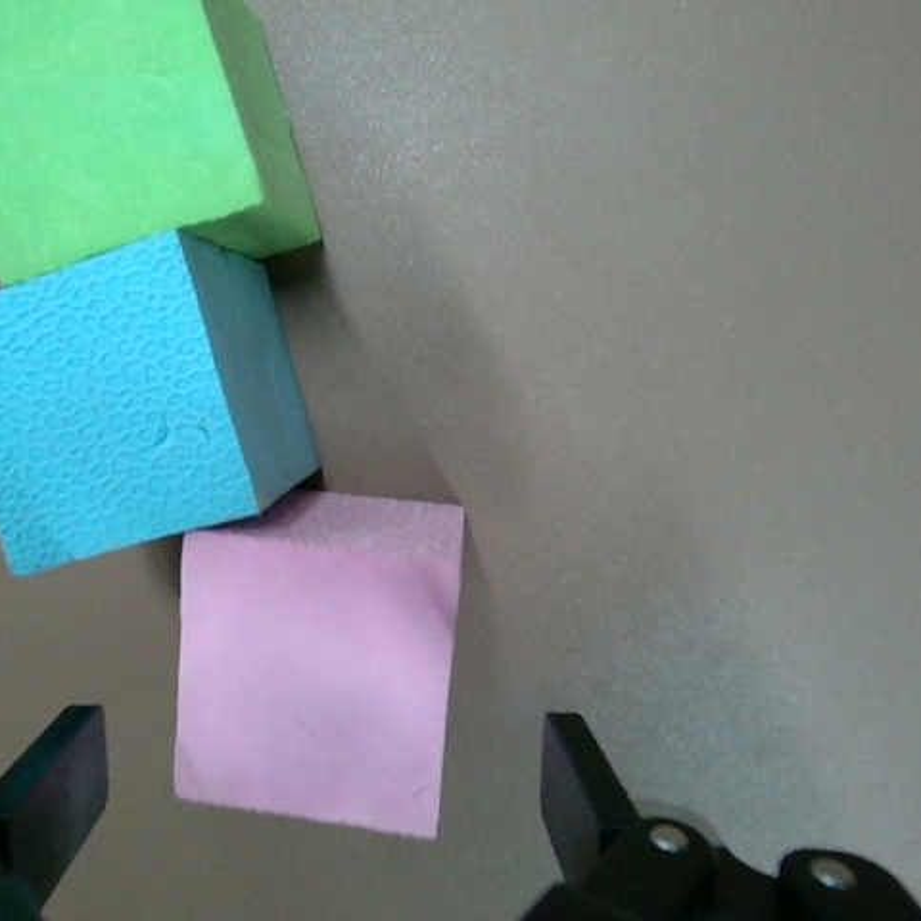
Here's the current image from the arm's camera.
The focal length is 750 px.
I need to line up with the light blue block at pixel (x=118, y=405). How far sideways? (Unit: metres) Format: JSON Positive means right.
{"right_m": -0.042}
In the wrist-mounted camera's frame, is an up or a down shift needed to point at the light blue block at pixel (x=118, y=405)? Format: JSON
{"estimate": "up"}
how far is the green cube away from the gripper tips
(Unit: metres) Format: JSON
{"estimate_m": 0.139}
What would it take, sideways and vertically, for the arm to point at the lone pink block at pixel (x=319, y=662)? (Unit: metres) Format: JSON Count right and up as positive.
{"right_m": -0.001, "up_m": 0.022}
